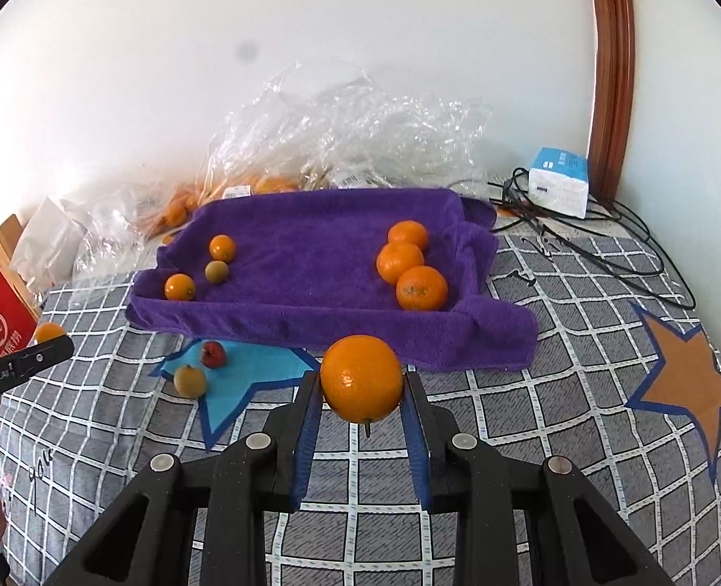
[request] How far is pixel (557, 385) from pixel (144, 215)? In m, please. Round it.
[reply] 0.54 m
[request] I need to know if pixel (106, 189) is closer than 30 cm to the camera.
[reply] no
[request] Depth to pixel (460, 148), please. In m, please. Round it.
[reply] It's about 0.41 m away.
